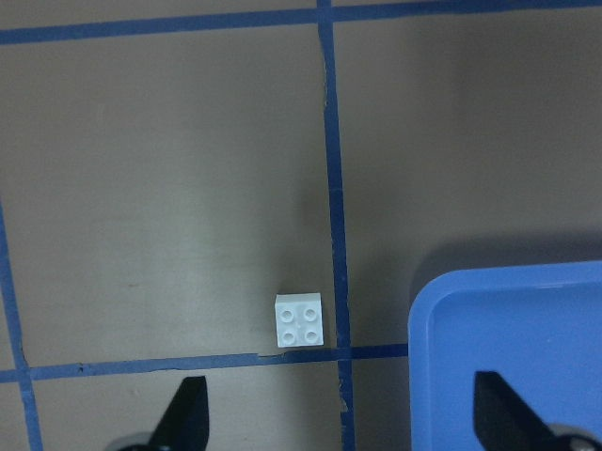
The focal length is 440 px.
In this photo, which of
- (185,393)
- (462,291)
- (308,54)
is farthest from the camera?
(462,291)

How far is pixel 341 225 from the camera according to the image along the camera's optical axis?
311 mm

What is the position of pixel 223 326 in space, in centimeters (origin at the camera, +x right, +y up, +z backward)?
(-5.9, -7.3, -32.2)

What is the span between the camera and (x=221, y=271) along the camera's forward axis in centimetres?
31.6

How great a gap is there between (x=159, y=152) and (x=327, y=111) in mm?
120

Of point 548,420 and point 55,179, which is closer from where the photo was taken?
point 55,179

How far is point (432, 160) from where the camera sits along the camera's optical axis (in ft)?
1.00

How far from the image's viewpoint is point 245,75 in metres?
0.30

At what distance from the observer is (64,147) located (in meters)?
0.30

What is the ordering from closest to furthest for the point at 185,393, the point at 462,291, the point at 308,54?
1. the point at 185,393
2. the point at 308,54
3. the point at 462,291

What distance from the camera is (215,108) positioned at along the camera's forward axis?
300mm

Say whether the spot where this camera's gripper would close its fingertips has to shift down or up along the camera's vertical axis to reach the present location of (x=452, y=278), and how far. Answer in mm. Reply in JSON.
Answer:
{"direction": "up", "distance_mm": 24}

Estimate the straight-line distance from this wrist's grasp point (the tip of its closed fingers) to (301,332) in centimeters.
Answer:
14.2

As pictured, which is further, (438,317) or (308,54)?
(438,317)

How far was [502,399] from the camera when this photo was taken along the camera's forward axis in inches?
4.89

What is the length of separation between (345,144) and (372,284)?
103 millimetres

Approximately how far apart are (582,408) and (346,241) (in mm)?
222

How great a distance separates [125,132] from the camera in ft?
0.99

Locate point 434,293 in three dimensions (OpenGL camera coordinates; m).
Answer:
(0.085, -0.043, -0.285)

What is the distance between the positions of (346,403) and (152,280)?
17.2 cm

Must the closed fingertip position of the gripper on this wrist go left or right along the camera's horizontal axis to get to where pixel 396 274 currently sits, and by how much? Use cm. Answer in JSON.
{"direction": "right", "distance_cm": 5.5}

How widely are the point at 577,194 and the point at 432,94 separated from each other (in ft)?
0.41

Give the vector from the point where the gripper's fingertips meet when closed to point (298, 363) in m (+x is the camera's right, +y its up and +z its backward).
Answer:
(-0.016, -0.044, -0.166)

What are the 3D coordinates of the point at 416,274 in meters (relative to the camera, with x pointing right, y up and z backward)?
(0.082, -0.034, -0.316)

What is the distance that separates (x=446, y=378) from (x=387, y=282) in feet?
0.28

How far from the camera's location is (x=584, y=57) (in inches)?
11.62
